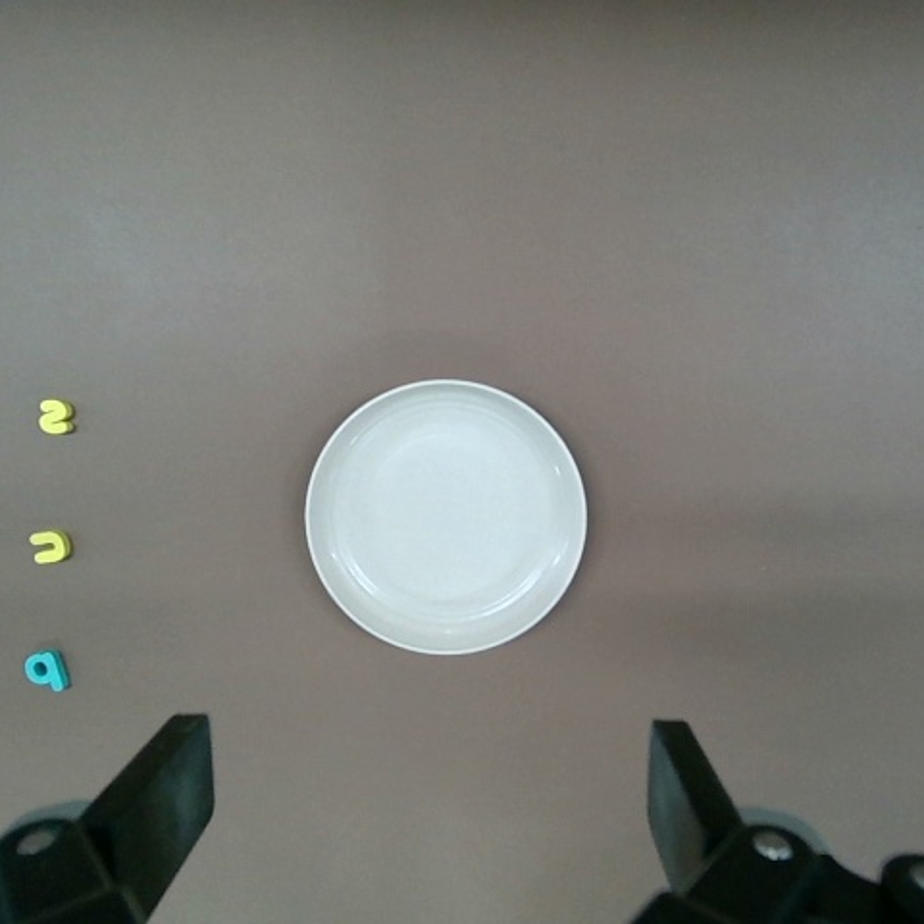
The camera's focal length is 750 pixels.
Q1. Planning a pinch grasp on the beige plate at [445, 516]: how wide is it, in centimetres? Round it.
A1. 20 cm

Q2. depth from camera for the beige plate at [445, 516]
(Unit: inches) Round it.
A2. 21 in

